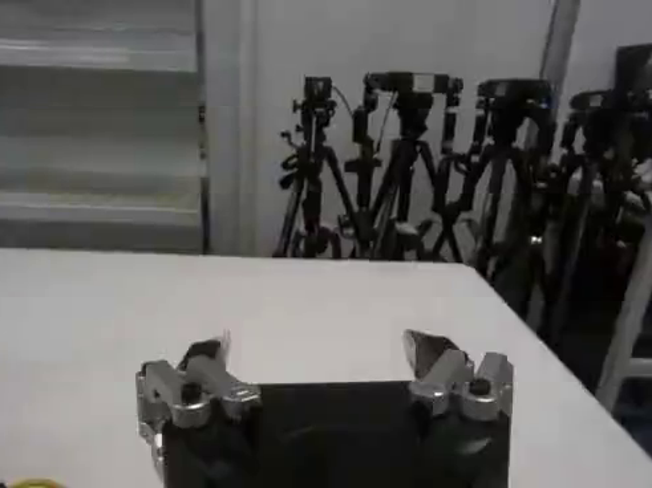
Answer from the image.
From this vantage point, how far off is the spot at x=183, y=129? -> It's about 4.5 feet away.
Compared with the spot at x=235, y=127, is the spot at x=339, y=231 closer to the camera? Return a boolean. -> true
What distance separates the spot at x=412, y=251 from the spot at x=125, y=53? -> I get 3.0 feet.
